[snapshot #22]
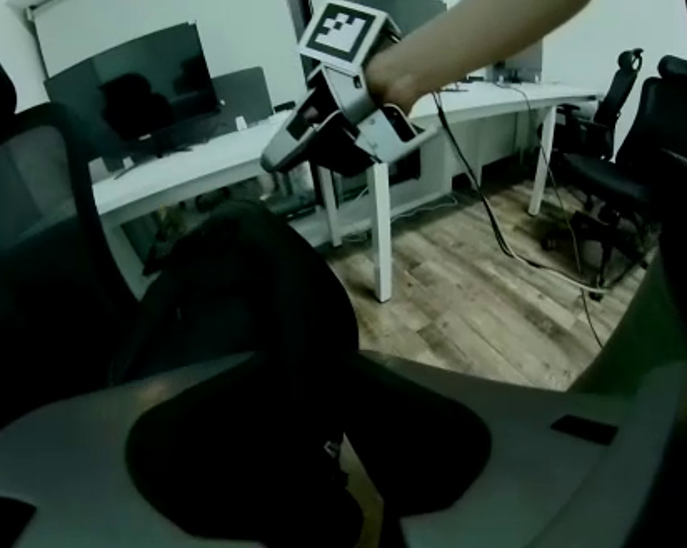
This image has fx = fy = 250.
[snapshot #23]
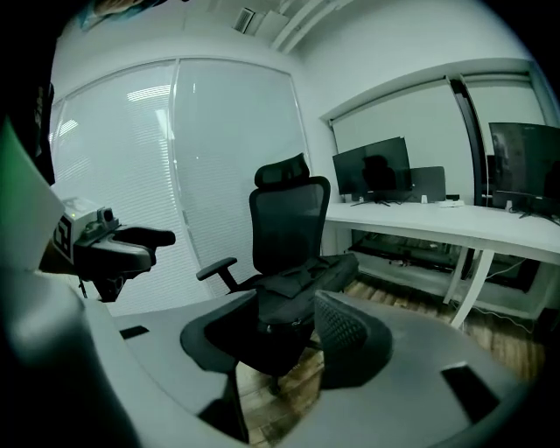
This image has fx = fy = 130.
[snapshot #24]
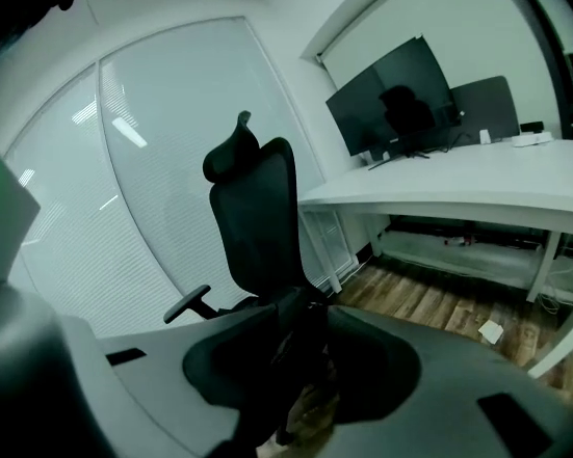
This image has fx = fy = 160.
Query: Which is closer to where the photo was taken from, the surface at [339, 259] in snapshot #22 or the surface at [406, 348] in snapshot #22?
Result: the surface at [406, 348] in snapshot #22
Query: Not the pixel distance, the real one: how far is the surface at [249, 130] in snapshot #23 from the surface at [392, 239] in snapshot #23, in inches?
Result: about 94.2 inches
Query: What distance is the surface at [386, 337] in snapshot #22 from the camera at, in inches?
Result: about 42.9 inches
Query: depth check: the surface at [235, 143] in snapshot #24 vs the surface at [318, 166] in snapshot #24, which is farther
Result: the surface at [318, 166] in snapshot #24
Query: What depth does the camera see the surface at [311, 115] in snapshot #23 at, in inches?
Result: about 49.6 inches
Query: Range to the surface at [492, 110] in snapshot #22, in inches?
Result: about 31.3 inches
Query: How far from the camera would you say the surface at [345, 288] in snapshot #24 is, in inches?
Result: about 45.4 inches
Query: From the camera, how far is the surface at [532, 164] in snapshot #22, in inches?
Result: about 81.7 inches
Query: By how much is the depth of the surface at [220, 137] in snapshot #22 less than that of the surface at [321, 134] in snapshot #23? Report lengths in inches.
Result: 17.6 inches
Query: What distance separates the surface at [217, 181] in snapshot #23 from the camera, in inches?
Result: about 34.6 inches
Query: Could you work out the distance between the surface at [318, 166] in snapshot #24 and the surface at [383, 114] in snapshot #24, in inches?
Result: about 22.3 inches
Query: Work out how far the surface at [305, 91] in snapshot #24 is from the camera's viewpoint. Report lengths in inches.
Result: about 38.0 inches
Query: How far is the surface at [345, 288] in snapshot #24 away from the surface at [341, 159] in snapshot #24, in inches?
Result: about 40.1 inches
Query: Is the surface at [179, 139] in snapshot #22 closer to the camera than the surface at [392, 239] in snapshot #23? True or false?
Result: true
